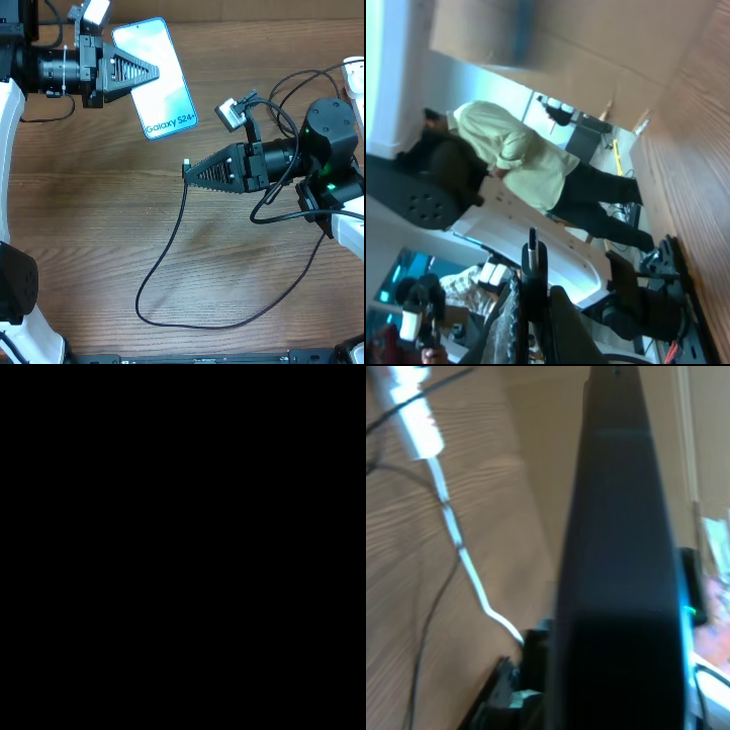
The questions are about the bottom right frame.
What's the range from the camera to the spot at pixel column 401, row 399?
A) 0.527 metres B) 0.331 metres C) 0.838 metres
A)
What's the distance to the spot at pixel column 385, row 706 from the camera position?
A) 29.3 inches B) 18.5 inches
B)
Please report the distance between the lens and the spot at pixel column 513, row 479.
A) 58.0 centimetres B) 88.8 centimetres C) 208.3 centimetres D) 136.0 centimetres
B)
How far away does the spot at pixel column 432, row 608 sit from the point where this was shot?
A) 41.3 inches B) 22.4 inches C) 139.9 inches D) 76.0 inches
B)
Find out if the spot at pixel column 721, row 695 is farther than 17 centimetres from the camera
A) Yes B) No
A)
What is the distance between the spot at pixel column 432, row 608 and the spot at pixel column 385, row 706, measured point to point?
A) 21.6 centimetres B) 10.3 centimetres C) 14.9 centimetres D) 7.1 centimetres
C)
